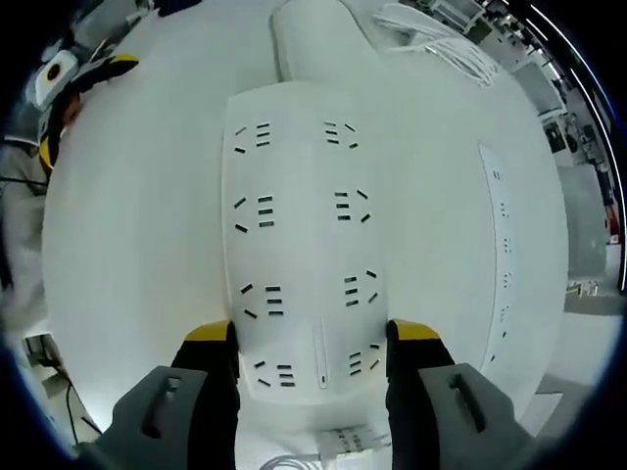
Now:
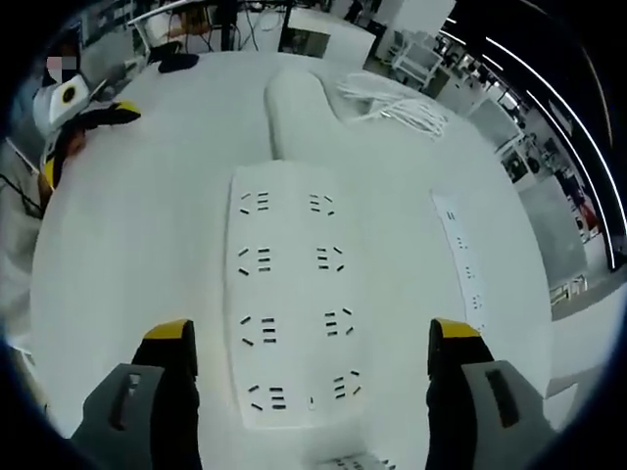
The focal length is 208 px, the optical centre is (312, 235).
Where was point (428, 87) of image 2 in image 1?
[468, 34]
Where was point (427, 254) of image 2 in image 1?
[469, 216]
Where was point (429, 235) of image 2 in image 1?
[473, 194]
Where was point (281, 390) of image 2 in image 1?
[290, 367]
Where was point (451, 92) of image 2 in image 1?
[493, 44]
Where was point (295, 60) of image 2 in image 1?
out of view
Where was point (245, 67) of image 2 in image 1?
out of view
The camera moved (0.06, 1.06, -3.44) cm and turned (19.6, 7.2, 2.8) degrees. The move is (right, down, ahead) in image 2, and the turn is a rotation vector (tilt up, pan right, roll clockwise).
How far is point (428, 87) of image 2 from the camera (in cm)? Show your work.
Same point in image 1: (468, 34)
Lens distortion: too large to triangulate
Depth by eye ≈ 198.5 cm
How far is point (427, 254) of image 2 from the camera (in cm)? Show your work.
Same point in image 1: (469, 216)
Lens distortion: too large to triangulate
Depth by eye ≈ 20.2 cm
